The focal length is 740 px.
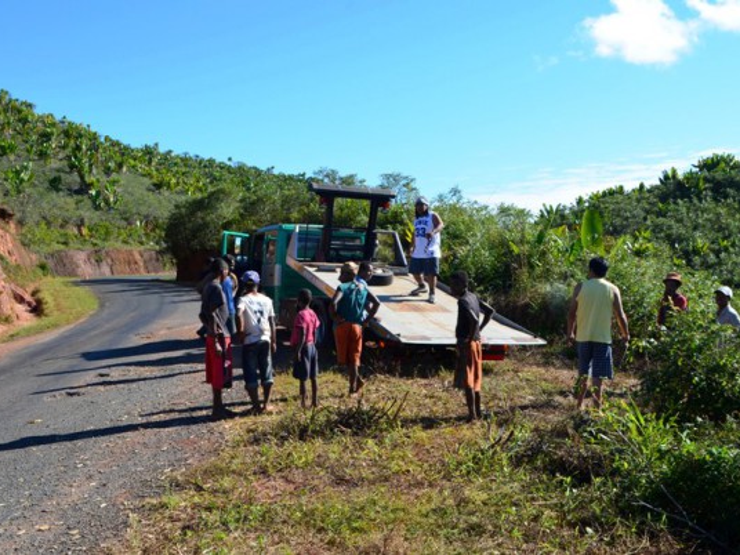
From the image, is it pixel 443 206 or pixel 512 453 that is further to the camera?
pixel 443 206

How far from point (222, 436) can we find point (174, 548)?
2.69 m

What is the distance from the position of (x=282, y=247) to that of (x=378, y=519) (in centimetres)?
856

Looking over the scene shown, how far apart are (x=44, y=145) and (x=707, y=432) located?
62.8 m

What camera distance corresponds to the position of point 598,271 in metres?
7.60

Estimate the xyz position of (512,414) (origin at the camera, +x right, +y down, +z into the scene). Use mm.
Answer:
(1496, 1440, 7762)

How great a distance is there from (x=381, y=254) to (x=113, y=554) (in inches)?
408

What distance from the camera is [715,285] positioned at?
1314 cm

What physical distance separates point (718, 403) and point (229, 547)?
4374 millimetres

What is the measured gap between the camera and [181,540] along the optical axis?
477 centimetres

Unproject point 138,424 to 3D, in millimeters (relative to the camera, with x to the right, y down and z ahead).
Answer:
(-2564, 1630, 8066)

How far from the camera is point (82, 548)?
4.73m

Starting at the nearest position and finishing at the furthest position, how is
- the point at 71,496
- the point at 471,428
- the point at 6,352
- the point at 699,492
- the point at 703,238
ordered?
the point at 699,492 < the point at 71,496 < the point at 471,428 < the point at 6,352 < the point at 703,238

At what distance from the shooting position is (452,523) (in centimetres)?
489

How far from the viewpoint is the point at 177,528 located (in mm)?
4985

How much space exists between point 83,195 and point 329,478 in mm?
58200

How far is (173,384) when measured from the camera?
407 inches

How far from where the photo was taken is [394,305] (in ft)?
35.8

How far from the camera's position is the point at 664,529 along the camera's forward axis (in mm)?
4659

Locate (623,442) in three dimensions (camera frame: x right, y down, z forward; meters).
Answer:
(1.94, 1.27, 5.72)

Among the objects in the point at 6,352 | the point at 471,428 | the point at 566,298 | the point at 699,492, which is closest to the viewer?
the point at 699,492

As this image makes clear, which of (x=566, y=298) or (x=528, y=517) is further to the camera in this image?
(x=566, y=298)

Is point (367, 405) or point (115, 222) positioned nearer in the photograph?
point (367, 405)
